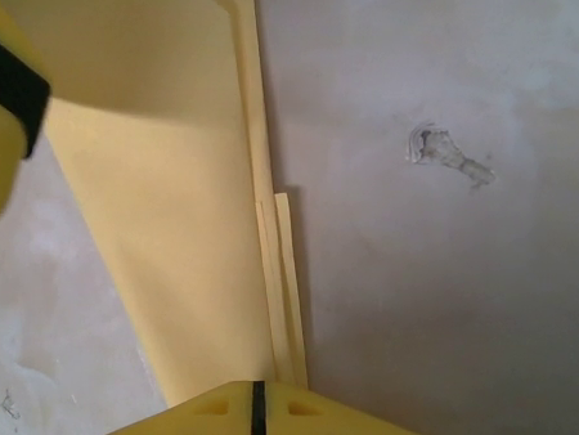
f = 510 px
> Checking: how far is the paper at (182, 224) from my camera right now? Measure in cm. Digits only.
10.2
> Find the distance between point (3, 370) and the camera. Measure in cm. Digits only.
13.1
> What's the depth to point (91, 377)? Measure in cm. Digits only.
11.6
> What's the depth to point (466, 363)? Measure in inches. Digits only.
3.2
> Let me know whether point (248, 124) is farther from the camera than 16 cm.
Nope.
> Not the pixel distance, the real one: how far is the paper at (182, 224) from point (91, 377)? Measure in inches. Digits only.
1.8
